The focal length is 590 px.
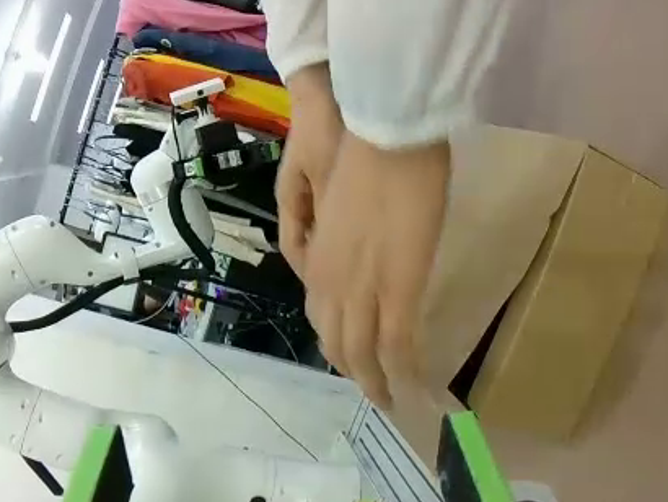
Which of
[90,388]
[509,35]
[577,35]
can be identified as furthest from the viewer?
[90,388]

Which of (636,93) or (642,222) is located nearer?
(642,222)

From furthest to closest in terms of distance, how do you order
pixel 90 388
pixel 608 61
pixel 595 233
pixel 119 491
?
pixel 90 388, pixel 608 61, pixel 595 233, pixel 119 491

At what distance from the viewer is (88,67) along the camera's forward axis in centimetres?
627.2

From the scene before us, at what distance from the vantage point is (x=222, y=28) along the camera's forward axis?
6.404ft

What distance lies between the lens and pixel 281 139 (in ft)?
6.737

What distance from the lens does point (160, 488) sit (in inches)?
30.62

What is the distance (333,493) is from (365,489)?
0.189 ft

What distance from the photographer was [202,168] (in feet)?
2.471

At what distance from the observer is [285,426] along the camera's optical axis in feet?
6.525

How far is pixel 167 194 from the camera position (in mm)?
811

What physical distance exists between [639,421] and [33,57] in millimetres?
5005

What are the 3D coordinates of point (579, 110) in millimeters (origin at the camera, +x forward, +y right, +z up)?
(467, 211, 119)

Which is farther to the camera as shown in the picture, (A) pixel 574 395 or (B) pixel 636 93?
(B) pixel 636 93

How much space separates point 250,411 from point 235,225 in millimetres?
643

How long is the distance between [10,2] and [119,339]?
2923 mm

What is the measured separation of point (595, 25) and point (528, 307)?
0.949ft

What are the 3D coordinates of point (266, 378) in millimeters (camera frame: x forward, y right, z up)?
(2078, -238, -459)

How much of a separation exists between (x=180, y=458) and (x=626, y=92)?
0.745 meters

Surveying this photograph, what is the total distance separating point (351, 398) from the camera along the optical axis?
221.8cm

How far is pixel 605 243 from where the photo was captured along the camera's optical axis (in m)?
0.340

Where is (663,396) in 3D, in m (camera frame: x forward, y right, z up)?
(0.314, 0.202, -0.086)

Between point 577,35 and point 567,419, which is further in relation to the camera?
point 577,35
